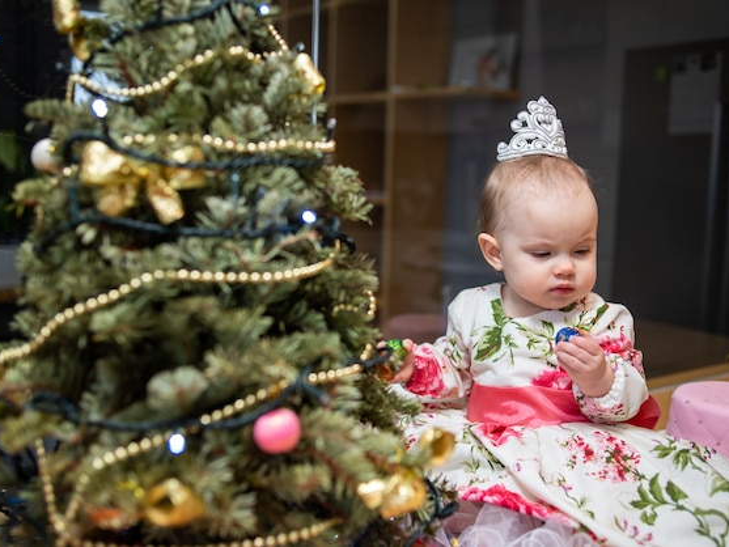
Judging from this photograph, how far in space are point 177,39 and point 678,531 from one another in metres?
0.78

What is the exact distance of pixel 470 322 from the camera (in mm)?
1266

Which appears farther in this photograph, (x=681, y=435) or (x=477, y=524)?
(x=681, y=435)

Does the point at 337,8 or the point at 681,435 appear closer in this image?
the point at 681,435

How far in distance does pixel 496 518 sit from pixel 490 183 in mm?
480

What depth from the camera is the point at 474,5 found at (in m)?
3.30

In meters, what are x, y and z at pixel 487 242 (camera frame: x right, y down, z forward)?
(0.18, -0.05, 1.24)

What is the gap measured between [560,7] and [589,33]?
6.8 inches

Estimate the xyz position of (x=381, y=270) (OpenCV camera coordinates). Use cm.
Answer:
(6, -1, 317)

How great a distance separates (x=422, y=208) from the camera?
329cm

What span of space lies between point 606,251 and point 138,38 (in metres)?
2.31

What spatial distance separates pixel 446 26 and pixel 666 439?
245 centimetres

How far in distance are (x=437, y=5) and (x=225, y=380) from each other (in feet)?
9.08

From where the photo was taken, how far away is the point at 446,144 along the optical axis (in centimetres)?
332

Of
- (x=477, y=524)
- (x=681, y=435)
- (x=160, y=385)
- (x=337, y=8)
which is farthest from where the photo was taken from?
(x=337, y=8)

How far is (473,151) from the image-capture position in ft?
10.8

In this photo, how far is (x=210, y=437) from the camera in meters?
0.72

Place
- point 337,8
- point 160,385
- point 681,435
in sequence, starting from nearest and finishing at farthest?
point 160,385
point 681,435
point 337,8

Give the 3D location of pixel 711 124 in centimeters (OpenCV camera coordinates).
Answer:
(116, -50, 281)

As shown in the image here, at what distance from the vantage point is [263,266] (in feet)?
2.48

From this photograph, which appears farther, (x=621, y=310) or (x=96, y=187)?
(x=621, y=310)

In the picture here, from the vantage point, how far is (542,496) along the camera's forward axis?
3.39 feet

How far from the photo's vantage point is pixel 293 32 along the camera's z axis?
6.13 feet
